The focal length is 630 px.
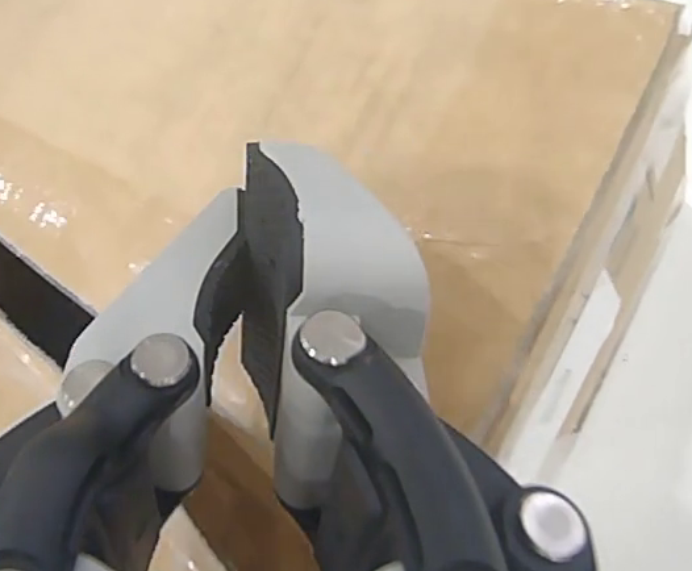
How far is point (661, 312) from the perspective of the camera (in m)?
0.267

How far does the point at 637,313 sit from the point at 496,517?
8.56 inches

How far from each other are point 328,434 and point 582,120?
9.0cm

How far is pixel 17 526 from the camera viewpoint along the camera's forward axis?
64 mm

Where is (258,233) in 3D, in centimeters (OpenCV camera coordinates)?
(-1.7, -0.9, 11.3)

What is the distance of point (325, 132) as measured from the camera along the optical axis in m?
0.157

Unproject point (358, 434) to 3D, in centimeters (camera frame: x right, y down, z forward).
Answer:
(0.1, 1.8, 8.1)

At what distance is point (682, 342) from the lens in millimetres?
264

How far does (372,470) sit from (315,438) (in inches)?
0.55

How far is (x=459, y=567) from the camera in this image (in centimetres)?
6.8

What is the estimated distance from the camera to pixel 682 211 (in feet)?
0.873

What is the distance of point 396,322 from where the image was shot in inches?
3.90

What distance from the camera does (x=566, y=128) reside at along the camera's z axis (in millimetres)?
138

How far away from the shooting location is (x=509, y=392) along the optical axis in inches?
5.15

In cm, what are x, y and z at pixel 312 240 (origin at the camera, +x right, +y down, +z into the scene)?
(-0.6, -0.7, 9.8)
